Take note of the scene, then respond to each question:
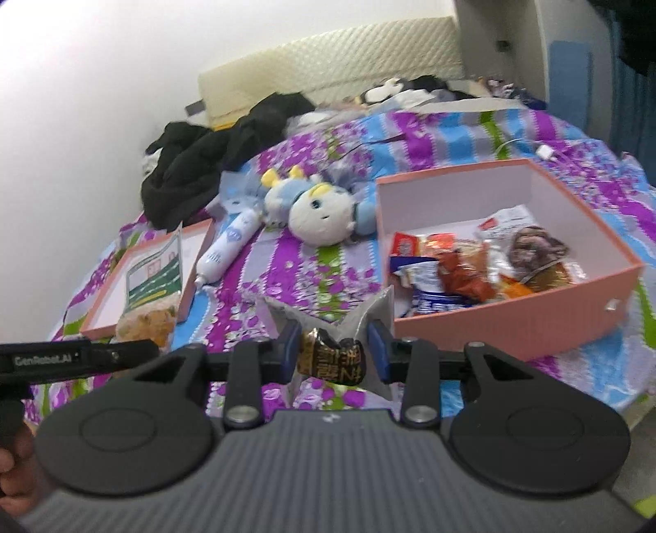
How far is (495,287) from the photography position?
0.386 metres

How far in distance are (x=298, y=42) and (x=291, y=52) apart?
86 mm

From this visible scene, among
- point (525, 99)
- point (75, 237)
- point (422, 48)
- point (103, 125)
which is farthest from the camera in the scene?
point (422, 48)

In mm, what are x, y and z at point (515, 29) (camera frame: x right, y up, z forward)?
(1243, 1524, 1352)

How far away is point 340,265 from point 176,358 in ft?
1.546

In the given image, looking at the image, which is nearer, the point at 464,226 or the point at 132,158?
the point at 464,226

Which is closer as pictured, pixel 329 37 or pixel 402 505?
pixel 402 505

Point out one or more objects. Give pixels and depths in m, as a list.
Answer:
- pink box [512, 320]: 0.247 m
- dark wrapped snack [332, 359]: 0.125 m

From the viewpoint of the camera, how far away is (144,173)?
1767 mm

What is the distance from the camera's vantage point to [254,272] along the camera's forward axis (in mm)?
583

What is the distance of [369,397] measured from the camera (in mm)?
316

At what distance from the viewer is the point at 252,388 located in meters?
0.067

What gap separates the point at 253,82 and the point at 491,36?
67.85 inches

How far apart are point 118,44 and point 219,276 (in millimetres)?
2184

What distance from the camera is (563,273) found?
14.19 inches

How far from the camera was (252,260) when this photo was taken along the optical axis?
2.038ft

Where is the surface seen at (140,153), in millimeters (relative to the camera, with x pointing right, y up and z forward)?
(-1342, 695, 1725)

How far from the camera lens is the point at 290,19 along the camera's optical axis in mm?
1589
